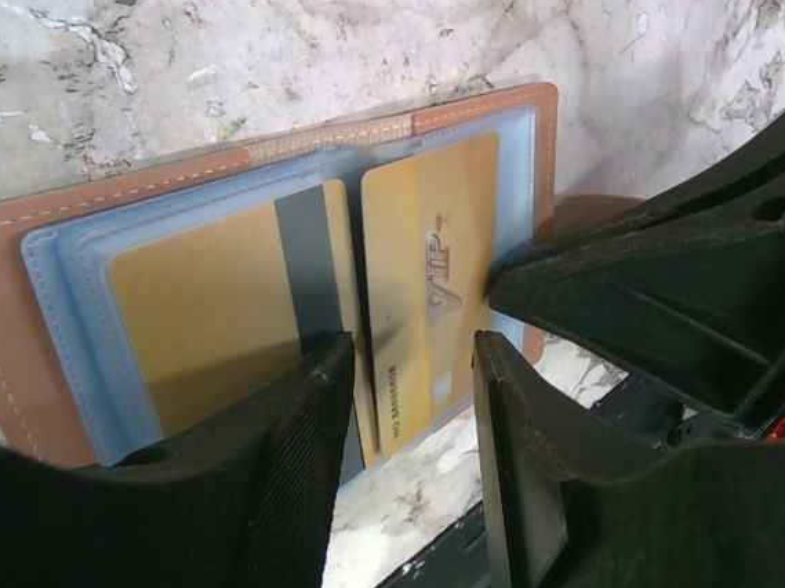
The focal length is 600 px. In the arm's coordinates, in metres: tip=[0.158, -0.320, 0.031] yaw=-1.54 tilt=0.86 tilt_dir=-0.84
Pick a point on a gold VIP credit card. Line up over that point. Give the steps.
Gold VIP credit card: pixel (431, 247)
Going straight down, the gripper lands at: (384, 327)
Error right in the picture ≈ 0.018 m
Error up in the picture ≈ 0.017 m
Picture right, in the arm's axes = (cos(yaw), sin(yaw)) = (cos(-1.54), sin(-1.54)) = (0.031, -1.000)
Picture up, in the arm's axes = (-sin(yaw), cos(yaw)) = (1.000, 0.031)
Move = error right × picture right + error up × picture up = 0.018 × (0.031, -1.000) + 0.017 × (1.000, 0.031) = (0.018, -0.017) m
Target = tip + move = (0.158, -0.320) + (0.018, -0.017) = (0.176, -0.337) m
Distance to move = √(0.018² + (-0.017)²) = 0.025 m
Lined up to begin with (within 0.02 m)? 0.025 ≥ 0.02, so no
